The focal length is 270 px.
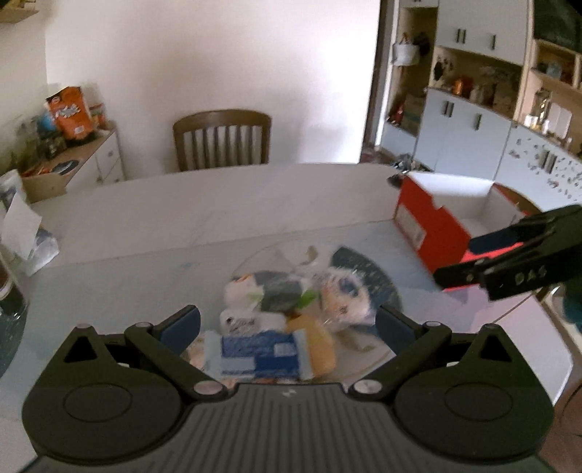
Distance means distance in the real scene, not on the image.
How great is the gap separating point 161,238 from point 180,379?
0.432 meters

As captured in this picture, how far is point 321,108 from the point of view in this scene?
4.162ft

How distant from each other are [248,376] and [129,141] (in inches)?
49.88

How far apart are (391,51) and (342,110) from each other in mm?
1971

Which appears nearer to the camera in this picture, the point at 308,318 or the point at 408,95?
the point at 308,318

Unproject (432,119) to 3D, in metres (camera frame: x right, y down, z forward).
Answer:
(1.397, -1.182, 2.164)

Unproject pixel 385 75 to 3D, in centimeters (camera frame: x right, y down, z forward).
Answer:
(111.3, -190.1, 253.6)

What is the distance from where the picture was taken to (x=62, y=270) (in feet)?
1.181

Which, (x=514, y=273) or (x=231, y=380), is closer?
(x=514, y=273)

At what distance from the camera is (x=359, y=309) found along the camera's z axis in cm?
30.0

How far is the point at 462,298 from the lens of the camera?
1.221ft

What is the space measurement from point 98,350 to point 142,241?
0.422 m

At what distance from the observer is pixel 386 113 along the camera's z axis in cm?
281.8

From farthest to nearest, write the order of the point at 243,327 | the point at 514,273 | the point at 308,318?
the point at 308,318 → the point at 243,327 → the point at 514,273

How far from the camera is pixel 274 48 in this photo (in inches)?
39.95

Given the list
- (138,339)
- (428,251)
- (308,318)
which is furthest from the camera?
(428,251)

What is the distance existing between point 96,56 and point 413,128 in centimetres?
277.9

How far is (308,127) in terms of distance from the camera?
1321 mm

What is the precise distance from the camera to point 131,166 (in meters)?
1.158

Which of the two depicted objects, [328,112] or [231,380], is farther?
[328,112]

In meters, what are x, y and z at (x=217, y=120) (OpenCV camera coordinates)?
(-0.317, -0.552, 1.120)

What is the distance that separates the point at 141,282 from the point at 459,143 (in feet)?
8.231

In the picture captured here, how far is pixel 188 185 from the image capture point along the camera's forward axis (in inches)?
23.64
